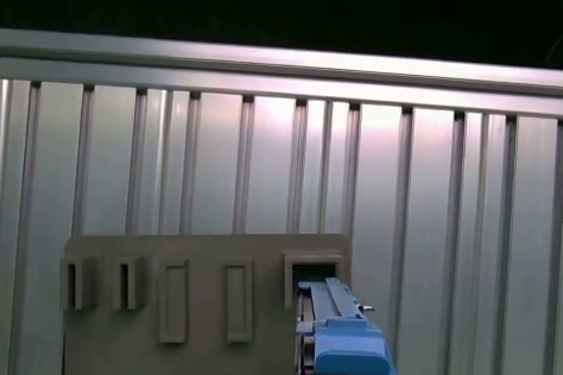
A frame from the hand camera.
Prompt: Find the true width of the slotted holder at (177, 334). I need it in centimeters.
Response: Close to 2.0 cm.

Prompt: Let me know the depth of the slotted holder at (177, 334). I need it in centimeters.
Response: Its depth is about 33.0 cm.

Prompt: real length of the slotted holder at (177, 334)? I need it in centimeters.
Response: It measures roughly 5.8 cm.

